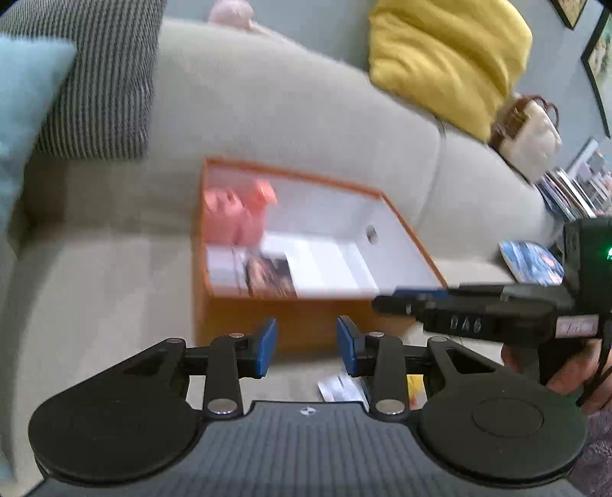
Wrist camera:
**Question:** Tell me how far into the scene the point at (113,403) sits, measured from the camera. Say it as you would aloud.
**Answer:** Fifty millimetres.

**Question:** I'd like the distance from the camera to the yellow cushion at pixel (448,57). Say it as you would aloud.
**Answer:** Three hundred ninety-three millimetres.

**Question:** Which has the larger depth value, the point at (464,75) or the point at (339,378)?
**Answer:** The point at (464,75).

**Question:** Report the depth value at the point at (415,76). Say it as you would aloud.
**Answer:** Four hundred millimetres.

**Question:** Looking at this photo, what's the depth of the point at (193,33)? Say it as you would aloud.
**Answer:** Two hundred sixty-eight millimetres.

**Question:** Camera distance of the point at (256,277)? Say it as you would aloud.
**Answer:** Three hundred thirty-four millimetres.

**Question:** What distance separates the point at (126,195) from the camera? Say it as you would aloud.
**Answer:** Three hundred twenty-five millimetres.

